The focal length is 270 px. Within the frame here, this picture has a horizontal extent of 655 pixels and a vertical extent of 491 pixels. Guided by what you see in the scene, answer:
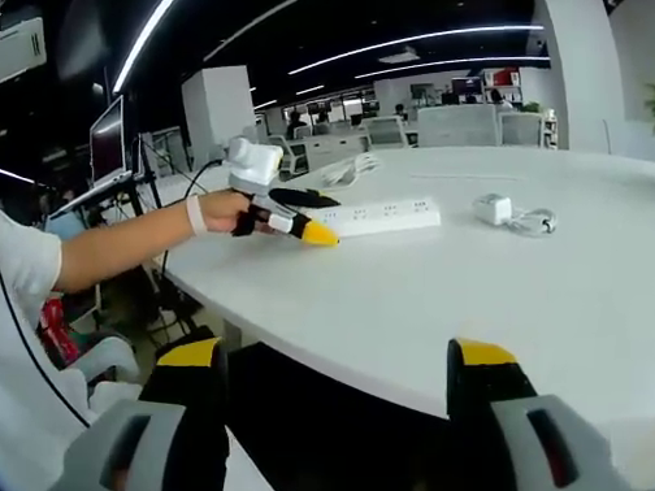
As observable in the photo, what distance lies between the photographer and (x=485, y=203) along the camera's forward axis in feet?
1.106

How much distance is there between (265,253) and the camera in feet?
1.320

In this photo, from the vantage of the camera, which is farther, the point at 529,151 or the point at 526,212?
the point at 529,151

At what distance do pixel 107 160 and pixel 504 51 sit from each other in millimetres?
6120

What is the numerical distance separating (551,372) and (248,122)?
216.30 inches

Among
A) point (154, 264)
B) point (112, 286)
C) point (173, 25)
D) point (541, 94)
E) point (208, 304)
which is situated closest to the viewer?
point (208, 304)

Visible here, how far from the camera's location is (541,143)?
169.3cm

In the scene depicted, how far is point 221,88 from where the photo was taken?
4.272 metres

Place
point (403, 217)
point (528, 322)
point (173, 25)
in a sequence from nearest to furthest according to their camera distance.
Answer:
point (528, 322)
point (403, 217)
point (173, 25)

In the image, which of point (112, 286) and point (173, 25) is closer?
point (112, 286)

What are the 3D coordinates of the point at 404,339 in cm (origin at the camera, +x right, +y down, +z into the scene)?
(6.0, 7.4, 20.0)

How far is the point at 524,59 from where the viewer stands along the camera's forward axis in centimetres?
336.0

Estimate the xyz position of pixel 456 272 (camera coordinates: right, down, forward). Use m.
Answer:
(0.134, 0.029, 0.263)

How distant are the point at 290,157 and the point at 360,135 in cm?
107.6

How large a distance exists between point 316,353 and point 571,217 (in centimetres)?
41.0

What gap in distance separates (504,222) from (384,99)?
5.273 metres

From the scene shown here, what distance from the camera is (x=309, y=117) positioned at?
16.717 ft

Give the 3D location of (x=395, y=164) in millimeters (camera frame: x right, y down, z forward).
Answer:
(226, -268, 861)

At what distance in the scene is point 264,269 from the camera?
35.7 cm

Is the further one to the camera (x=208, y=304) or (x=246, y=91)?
(x=246, y=91)

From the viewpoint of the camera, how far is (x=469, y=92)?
4.086 meters

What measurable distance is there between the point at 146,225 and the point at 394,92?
5.420m

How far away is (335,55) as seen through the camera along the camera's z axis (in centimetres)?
434.1
